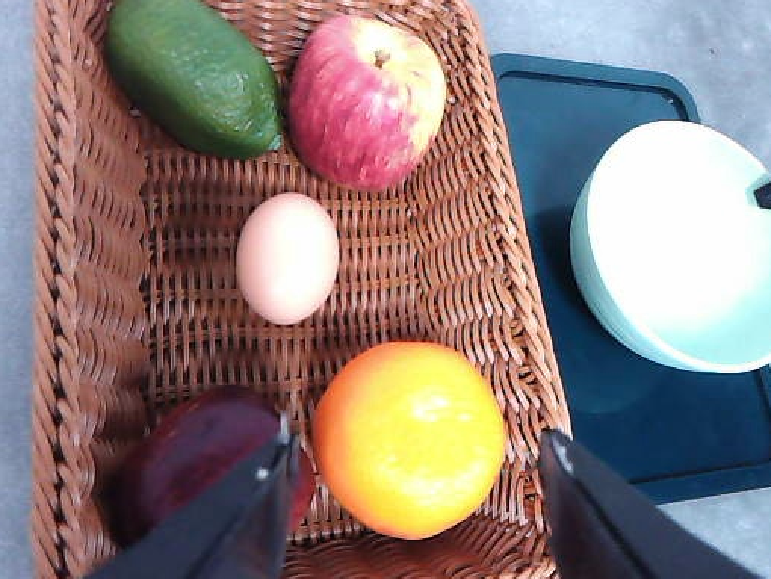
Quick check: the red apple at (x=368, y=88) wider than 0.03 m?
Yes.

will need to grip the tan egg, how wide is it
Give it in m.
0.042 m.

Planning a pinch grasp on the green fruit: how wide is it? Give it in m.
0.055 m.

